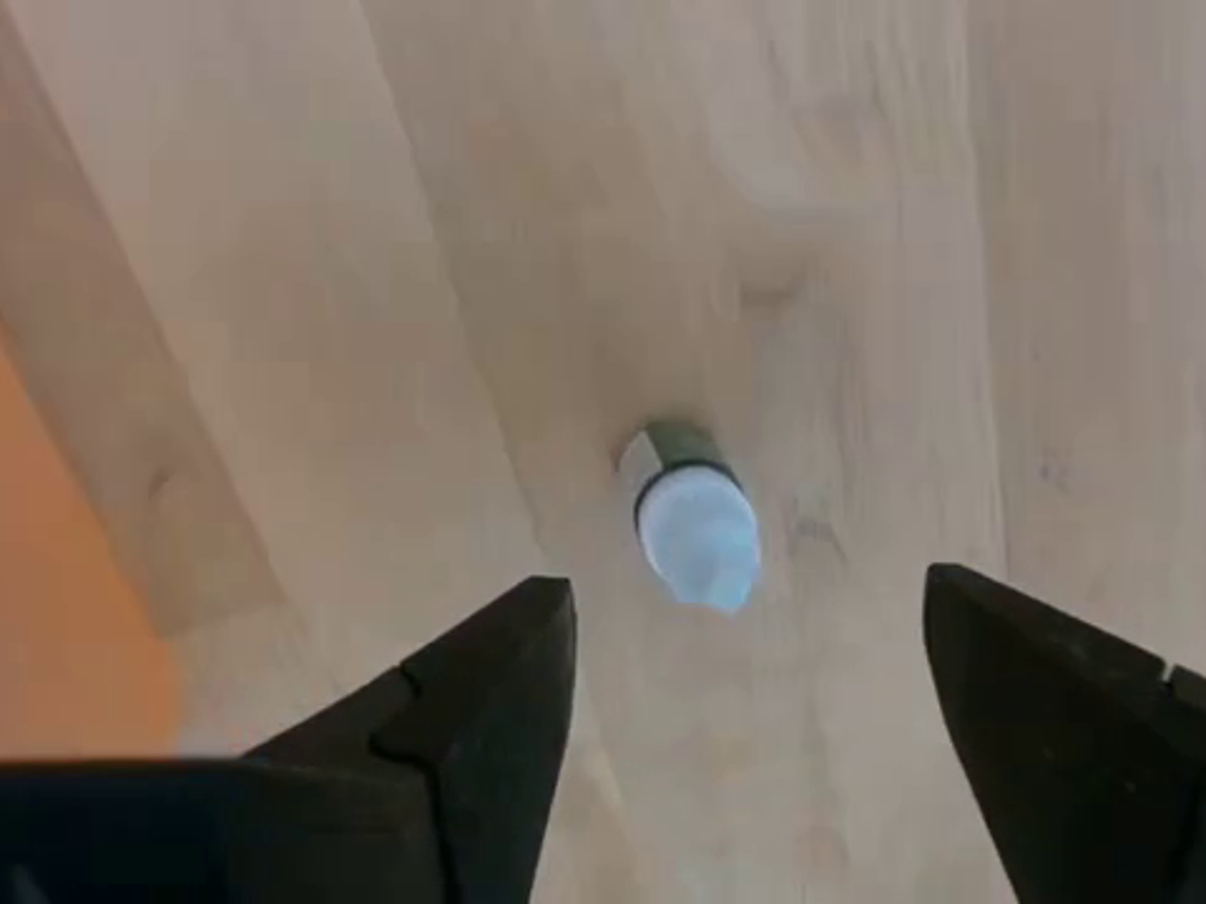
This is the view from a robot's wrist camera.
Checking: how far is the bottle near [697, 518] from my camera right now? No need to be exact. Roughly 5 inches.
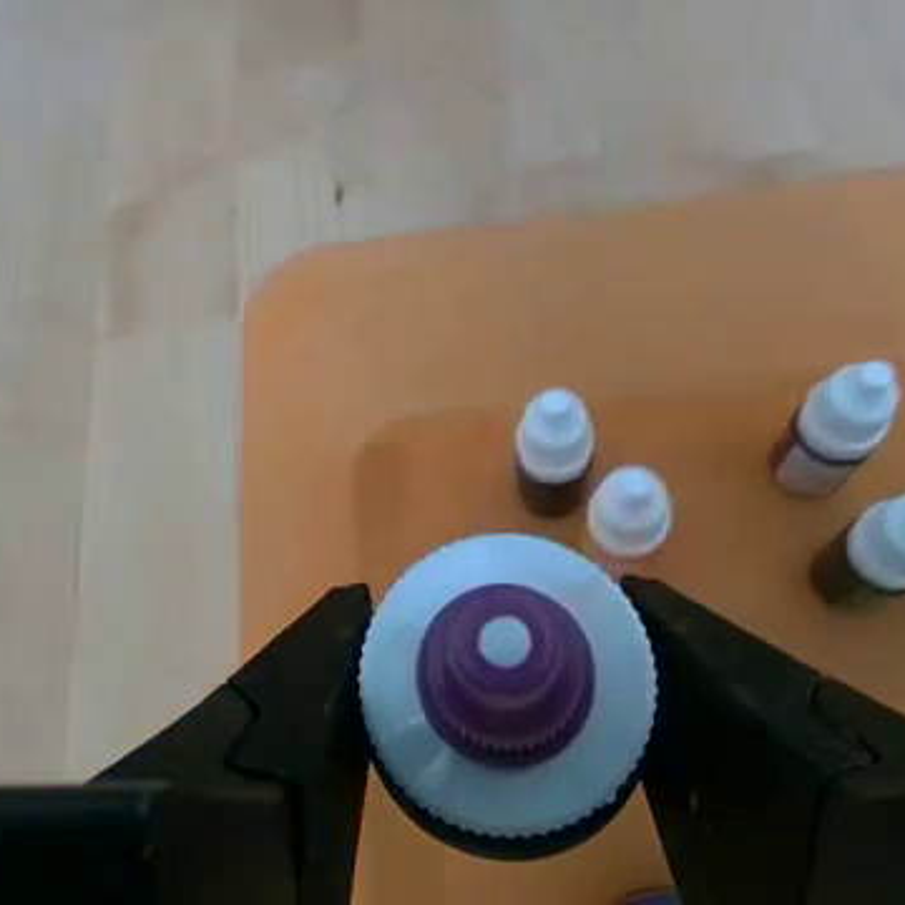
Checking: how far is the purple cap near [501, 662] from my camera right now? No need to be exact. Roughly 3 inches.
